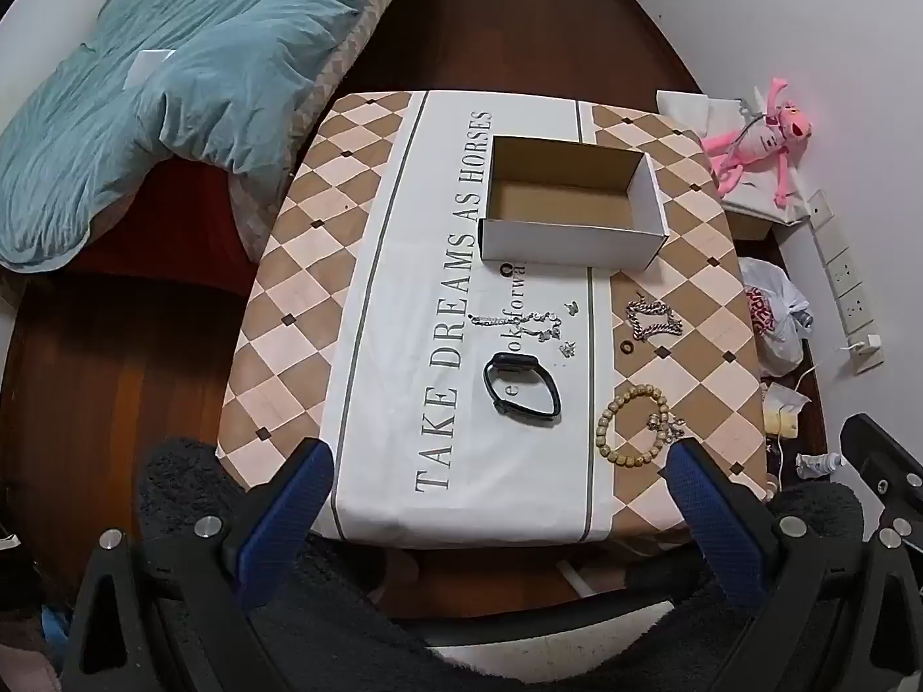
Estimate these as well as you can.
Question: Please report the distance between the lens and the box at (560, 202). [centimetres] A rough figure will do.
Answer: 45 centimetres

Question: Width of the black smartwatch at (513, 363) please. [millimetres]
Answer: 63 millimetres

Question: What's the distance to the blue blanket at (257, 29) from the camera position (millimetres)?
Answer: 394 millimetres

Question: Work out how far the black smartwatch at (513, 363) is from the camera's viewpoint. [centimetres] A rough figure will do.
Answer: 34 centimetres

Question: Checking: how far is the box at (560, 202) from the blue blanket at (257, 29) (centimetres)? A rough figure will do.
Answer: 51 centimetres

